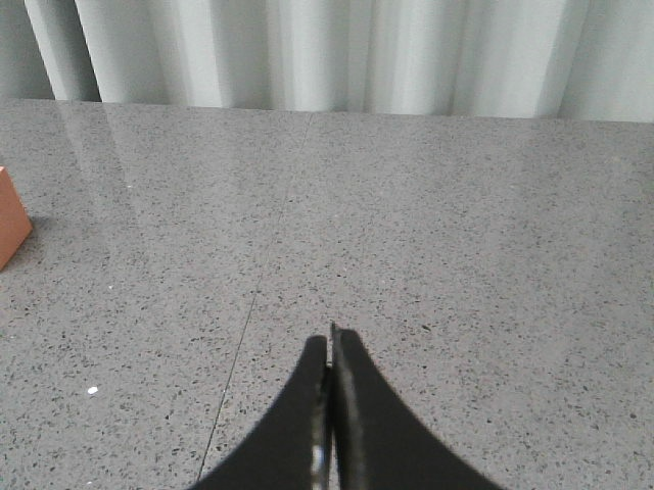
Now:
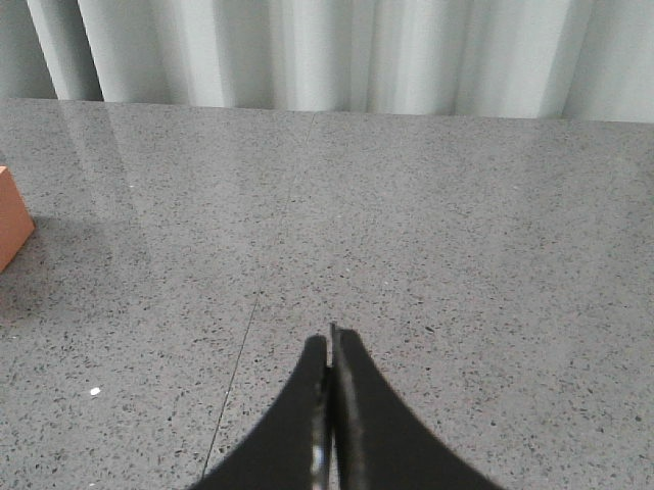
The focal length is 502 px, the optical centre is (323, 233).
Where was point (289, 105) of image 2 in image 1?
[287, 105]
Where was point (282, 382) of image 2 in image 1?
[280, 381]
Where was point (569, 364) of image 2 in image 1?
[565, 362]
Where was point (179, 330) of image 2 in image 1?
[176, 329]
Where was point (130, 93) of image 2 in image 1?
[128, 94]
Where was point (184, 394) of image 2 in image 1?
[181, 393]
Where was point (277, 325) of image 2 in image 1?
[274, 324]
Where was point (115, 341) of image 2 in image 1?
[113, 340]
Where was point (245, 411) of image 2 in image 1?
[242, 410]
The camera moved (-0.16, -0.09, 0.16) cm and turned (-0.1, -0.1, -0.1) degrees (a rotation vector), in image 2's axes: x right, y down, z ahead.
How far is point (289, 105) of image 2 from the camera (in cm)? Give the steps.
Match in image 1: (287, 105)
Lens distortion: small
Corrected for the turn = (287, 105) rotated by (0.1, 0.1, 0.1) degrees = (288, 104)
Disparity in x = 288 − 289 = -1 px, too small to triangulate
Depth by eye ≈ 66.3 cm
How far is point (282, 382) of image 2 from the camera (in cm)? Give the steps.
Match in image 1: (280, 381)
Lens distortion: small
Corrected for the turn = (280, 381) rotated by (0.1, 0.1, 0.1) degrees = (281, 380)
Disparity in y = 380 − 382 = -2 px, too small to triangulate
Depth by eye ≈ 30.9 cm
